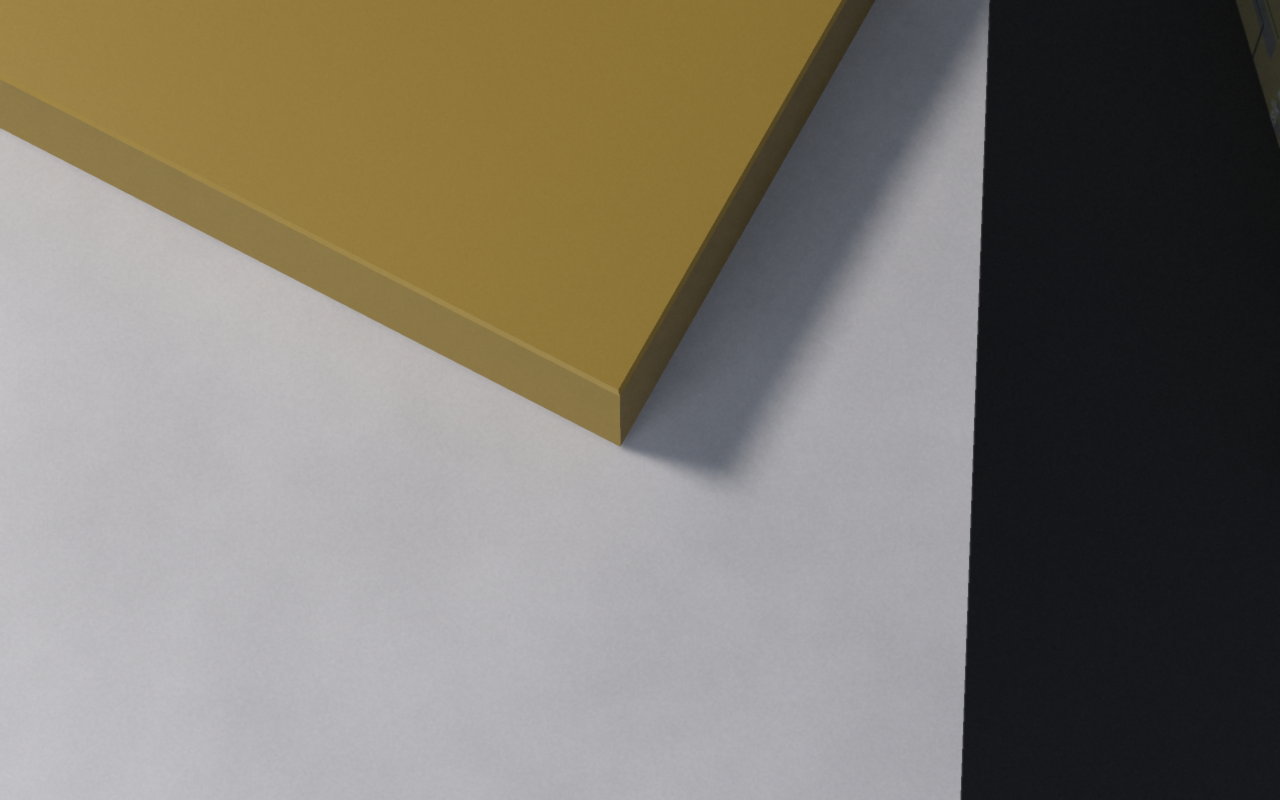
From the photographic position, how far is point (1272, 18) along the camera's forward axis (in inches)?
50.93

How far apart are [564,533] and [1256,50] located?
51.4 cm

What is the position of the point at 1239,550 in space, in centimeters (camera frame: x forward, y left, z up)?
(128.0, -17.6, -4.4)

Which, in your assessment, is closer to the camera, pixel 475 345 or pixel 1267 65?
pixel 475 345

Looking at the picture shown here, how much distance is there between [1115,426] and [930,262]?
1.359 ft

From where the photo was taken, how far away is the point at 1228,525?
4.207 feet

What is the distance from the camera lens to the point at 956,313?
88.4cm

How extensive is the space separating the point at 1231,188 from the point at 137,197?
51.1cm

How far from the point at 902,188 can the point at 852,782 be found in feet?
0.411

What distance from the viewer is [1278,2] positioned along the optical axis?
1.282m

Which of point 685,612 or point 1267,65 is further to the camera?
point 1267,65

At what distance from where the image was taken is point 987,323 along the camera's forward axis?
4.274ft

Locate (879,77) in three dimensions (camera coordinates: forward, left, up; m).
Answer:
(0.901, -0.049, 0.067)

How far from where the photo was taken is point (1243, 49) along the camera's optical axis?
133.1cm

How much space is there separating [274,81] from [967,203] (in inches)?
5.66

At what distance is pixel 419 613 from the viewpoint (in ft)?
2.835

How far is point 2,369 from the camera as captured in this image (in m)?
0.880

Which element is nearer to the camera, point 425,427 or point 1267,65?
point 425,427

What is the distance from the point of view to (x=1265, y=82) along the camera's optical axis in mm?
1320

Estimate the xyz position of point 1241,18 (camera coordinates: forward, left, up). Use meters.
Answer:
(1.334, -0.184, 0.117)

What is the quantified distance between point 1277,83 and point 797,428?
46.8cm
